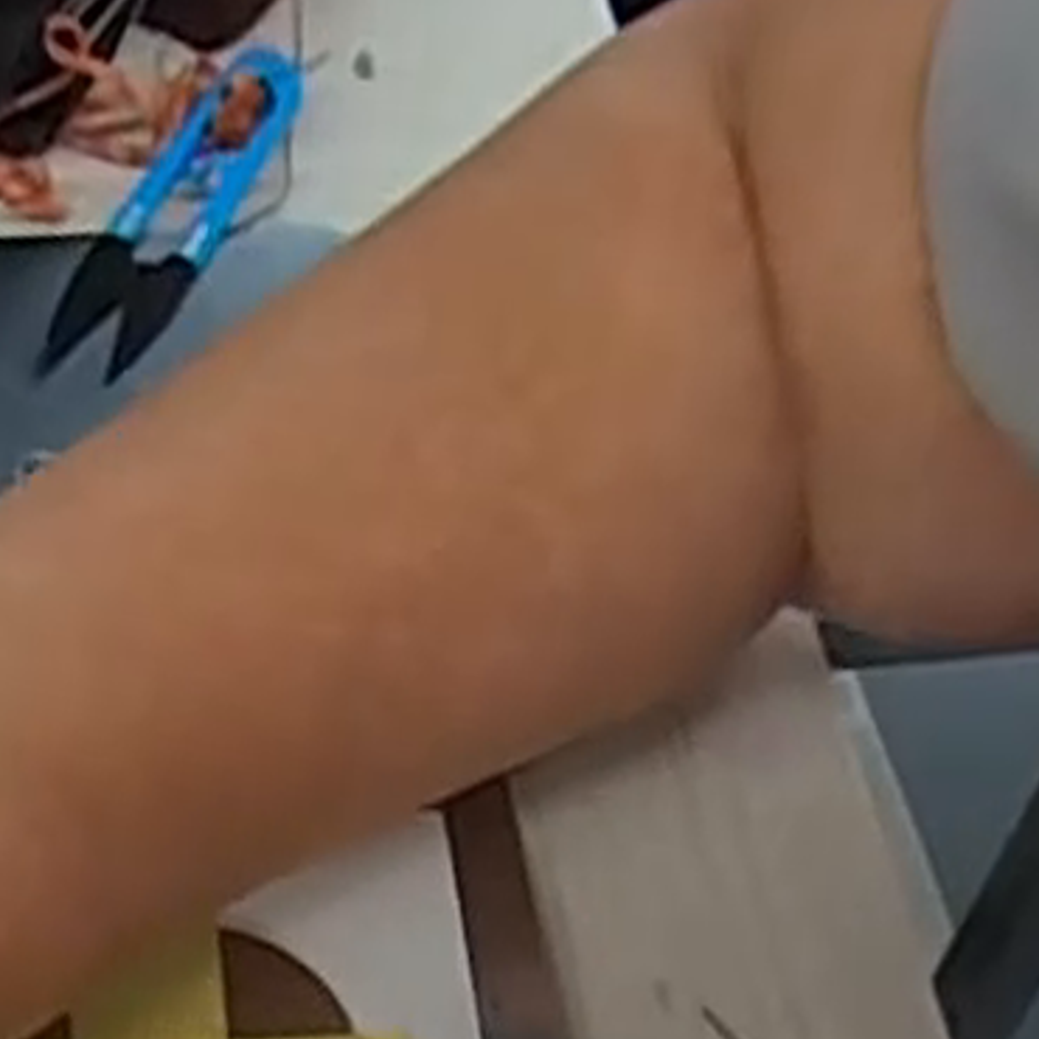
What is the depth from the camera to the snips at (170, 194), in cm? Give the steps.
Edges: (274, 48), (47, 376)
True span parallel to the image plane ~ 8.6 cm
Apparent span = sqrt((274 - 47)**2 + (376 - 48)**2) = 399 px
Focal length ~ 2180 px
Depth = focal length * true span / apparent span = 2180 * 8.6 / 399 = 47.0 cm
